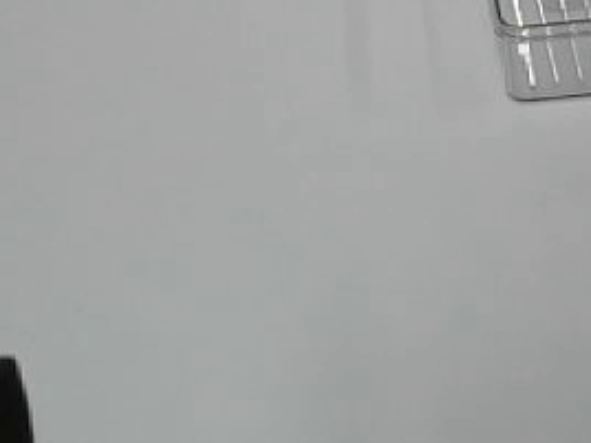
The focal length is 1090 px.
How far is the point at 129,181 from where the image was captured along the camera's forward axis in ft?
1.543

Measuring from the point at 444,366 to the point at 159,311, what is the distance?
0.111 meters

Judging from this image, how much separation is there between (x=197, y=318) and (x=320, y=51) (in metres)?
0.146

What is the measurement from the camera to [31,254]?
1.491ft

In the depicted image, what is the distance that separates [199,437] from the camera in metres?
0.396

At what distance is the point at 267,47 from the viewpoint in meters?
0.508

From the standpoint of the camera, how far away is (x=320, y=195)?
453mm

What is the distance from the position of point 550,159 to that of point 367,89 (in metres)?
0.090

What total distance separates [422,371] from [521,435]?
0.141ft

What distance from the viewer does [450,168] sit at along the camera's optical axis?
1.482ft

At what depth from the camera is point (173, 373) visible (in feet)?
1.356

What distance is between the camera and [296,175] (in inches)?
18.14

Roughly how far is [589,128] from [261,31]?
162 mm

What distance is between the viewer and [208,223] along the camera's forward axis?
451 millimetres

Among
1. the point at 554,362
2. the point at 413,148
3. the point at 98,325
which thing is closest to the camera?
the point at 554,362

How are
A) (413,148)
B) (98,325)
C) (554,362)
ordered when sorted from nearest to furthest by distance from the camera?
1. (554,362)
2. (98,325)
3. (413,148)

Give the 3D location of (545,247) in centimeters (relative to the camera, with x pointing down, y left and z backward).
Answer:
(1.1, -9.8, -42.3)

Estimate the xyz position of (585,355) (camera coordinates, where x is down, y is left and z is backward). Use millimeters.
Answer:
(49, -106, -393)

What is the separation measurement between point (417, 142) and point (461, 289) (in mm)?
77

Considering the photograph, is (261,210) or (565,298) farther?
(261,210)

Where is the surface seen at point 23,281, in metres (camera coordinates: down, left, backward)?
(0.022, 0.105, -0.448)

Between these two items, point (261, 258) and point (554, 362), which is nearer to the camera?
point (554, 362)

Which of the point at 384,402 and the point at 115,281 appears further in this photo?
the point at 115,281
